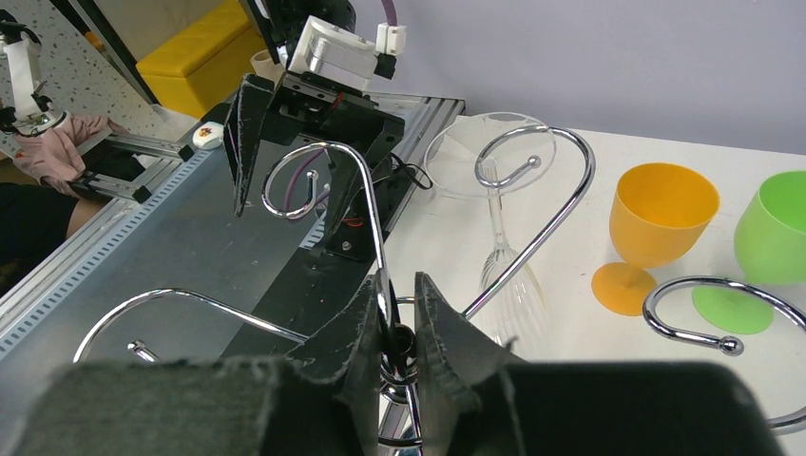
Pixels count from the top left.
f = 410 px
As viewed by the camera, the gripper fingers sit, relative to the orange cup at pixel [667, 199], on the left.
Given the location of the green cup at pixel [771, 228], the move that brings the orange cup at pixel [667, 199] there in camera terms is 1.7 inches to the right, 1.2 inches down and 2.7 inches back.
